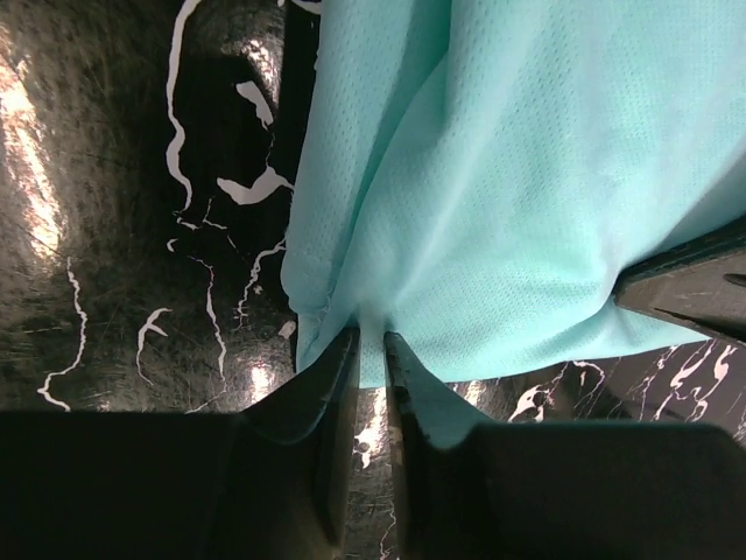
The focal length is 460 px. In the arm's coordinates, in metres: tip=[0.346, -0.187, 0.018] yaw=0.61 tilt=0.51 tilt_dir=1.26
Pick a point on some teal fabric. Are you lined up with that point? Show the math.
Teal fabric: at (506, 151)
Spot straight below the gripper: (369, 343)
Offset right in the picture ≈ 0.035 m
Offset up in the picture ≈ 0.062 m
Picture right, in the arm's axes = (cos(yaw), sin(yaw)) = (cos(0.61), sin(0.61)) = (0.820, 0.573)
Picture up, in the arm's axes = (-sin(yaw), cos(yaw)) = (-0.573, 0.820)
Move = offset right × picture right + offset up × picture up = 0.035 × (0.820, 0.573) + 0.062 × (-0.573, 0.820) = (-0.007, 0.071) m
Target = tip + move = (0.346, -0.187) + (-0.007, 0.071) = (0.339, -0.116) m
Distance to move = √((-0.007)² + 0.071²) = 0.071 m
Lined up (within 0.02 m)? 0.071 ≥ 0.02, so no
